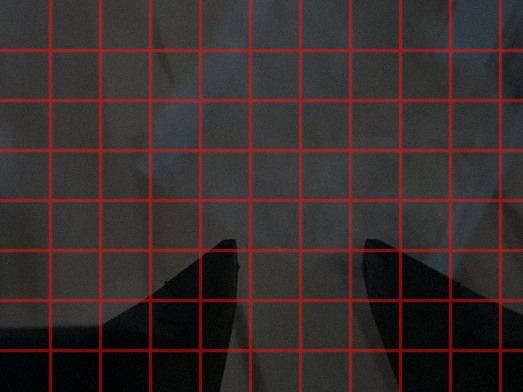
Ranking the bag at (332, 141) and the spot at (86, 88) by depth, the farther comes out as the spot at (86, 88).
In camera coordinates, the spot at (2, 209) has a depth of 0.219 metres.
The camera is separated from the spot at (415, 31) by 0.159 metres.
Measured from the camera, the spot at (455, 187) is 0.136 metres away.
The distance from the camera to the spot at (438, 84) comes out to 0.149 metres.
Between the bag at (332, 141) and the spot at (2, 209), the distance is 0.200 metres.
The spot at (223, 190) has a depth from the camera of 0.172 metres.
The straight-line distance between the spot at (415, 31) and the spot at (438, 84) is 0.029 metres.
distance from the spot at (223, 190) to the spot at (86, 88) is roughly 0.121 metres
